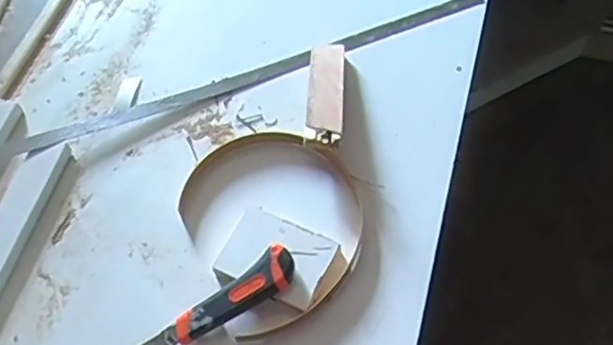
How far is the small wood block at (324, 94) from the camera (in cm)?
74.5
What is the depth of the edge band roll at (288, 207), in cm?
68.3
